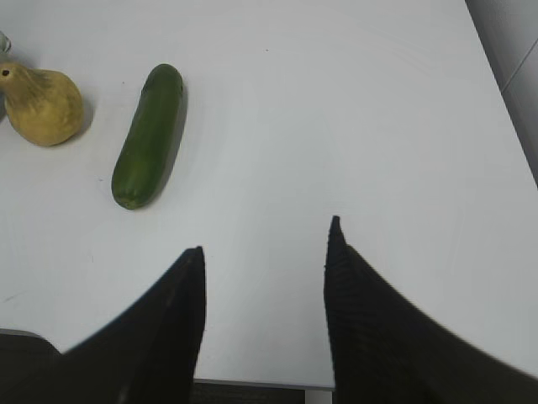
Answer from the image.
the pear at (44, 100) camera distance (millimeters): 374
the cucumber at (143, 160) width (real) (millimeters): 40
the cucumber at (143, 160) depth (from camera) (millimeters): 364
